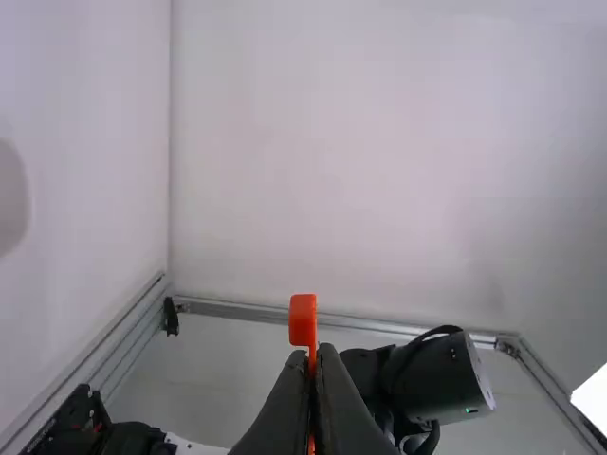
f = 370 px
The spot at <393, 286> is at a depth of 1.018 m.
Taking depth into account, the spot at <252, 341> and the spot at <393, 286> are 0.403 m apart.
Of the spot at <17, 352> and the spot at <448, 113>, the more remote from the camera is the spot at <448, 113>.
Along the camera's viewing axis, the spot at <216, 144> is 0.912 m out.
